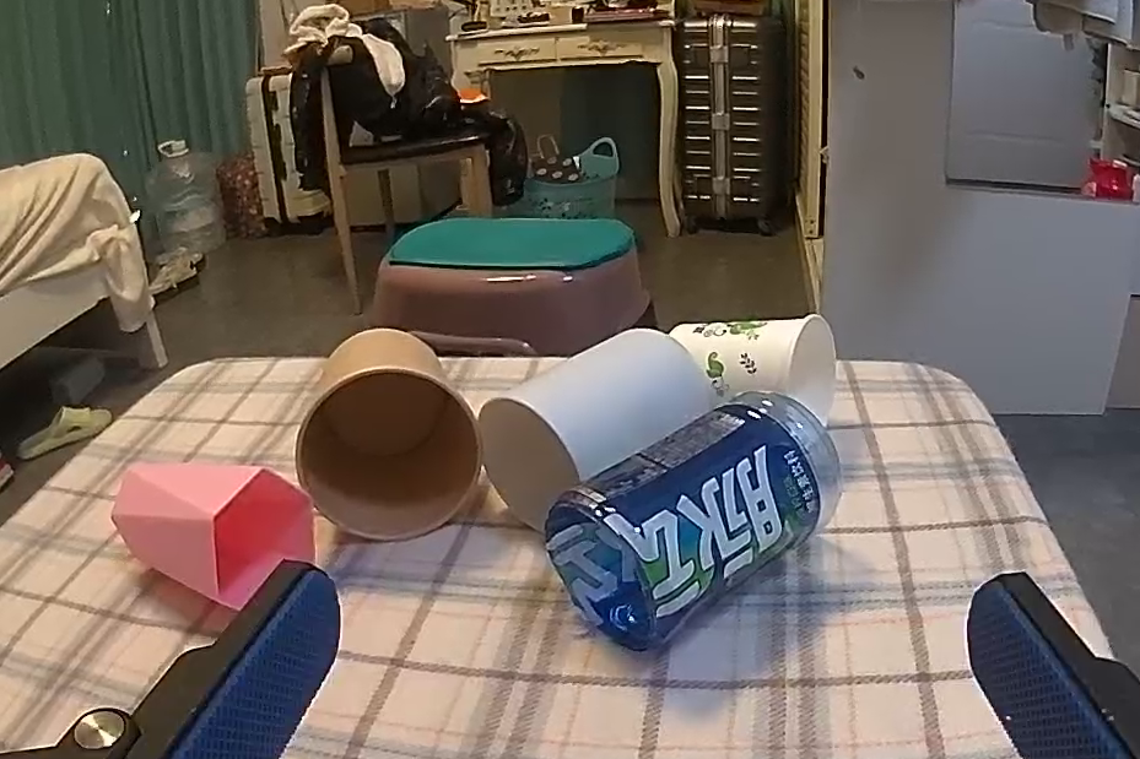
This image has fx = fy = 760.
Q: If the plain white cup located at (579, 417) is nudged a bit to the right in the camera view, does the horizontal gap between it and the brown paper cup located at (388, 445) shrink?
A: no
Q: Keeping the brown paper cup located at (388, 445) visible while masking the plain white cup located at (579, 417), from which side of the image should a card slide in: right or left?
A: right
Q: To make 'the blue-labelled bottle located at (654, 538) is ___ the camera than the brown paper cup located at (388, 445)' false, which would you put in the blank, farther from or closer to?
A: farther from
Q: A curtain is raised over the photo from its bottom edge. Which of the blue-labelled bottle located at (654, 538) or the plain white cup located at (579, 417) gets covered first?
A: the blue-labelled bottle
